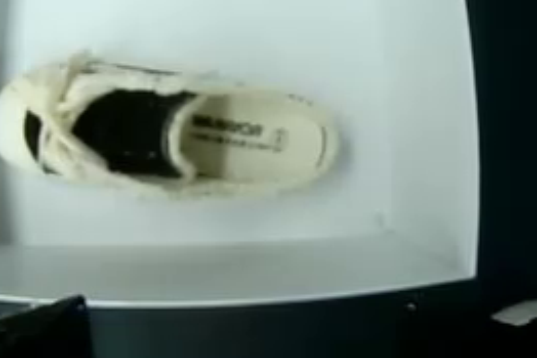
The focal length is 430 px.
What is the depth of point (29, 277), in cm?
24.5
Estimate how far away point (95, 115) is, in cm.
27.9
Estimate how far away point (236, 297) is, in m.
0.209
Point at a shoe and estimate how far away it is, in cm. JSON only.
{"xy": [146, 131], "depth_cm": 26.9}
